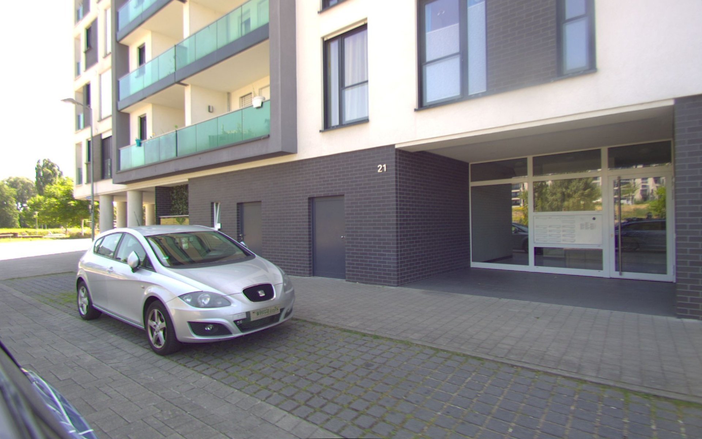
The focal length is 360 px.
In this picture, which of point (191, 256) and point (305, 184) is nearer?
point (191, 256)

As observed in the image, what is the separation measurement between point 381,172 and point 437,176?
1.96 metres

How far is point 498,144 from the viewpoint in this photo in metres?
8.34

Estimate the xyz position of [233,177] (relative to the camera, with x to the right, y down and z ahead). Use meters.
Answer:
(-3.44, -1.23, 11.23)

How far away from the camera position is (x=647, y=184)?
1418 cm

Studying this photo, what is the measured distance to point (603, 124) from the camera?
670 cm

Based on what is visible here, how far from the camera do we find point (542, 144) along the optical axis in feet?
27.6

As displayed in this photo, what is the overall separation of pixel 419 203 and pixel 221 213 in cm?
654

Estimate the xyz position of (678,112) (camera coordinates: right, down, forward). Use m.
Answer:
(4.88, -1.50, 5.35)

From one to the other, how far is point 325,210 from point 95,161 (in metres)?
15.5

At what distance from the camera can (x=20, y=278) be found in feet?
34.3

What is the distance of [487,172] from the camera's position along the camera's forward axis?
11837mm

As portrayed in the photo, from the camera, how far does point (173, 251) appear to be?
6.77m

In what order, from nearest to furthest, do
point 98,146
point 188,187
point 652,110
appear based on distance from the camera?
1. point 652,110
2. point 188,187
3. point 98,146

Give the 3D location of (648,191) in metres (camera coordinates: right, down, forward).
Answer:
(11.79, -1.03, 14.22)

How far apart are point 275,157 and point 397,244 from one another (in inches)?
171

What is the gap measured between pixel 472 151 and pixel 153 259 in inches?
295

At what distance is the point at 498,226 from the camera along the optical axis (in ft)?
40.7

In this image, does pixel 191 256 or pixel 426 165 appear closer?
pixel 191 256

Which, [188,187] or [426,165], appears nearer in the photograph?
[426,165]

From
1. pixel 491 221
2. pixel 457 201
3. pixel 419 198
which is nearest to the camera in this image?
pixel 419 198

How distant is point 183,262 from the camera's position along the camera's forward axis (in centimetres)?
603

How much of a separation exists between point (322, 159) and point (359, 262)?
104 inches
